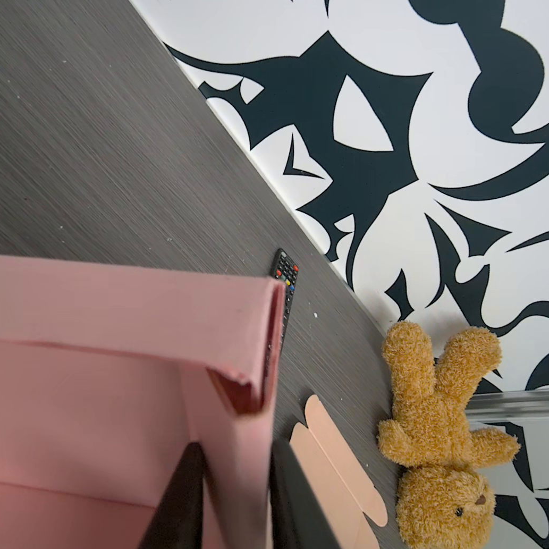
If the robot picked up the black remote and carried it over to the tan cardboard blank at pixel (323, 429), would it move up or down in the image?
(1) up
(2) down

2

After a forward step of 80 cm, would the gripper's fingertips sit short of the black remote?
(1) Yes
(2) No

2

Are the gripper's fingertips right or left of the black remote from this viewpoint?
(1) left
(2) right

1

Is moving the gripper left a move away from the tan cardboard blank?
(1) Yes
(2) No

1

